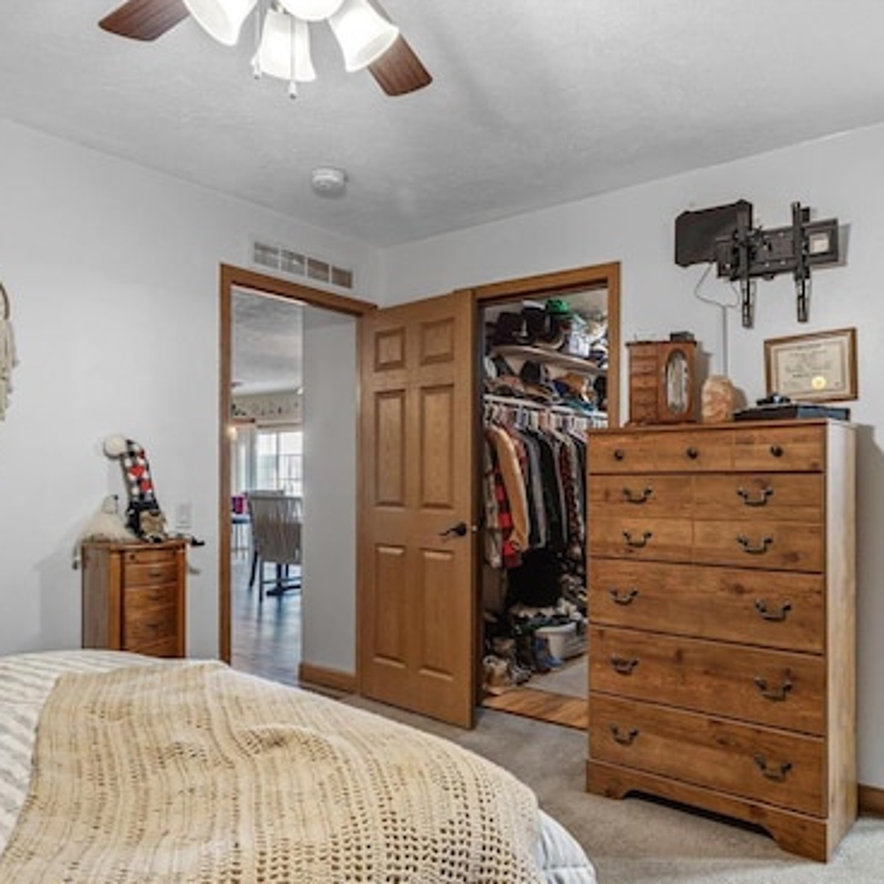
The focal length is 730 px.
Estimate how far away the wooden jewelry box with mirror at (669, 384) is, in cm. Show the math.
Opposite edges: (671, 335), (671, 424)
Actual size ≈ 34.6 cm
Size in pixels = 424 - 335 = 89 px
Depth = focal length × actual size / size in pixels = 730 × 34.6 / 89 = 283.8 cm
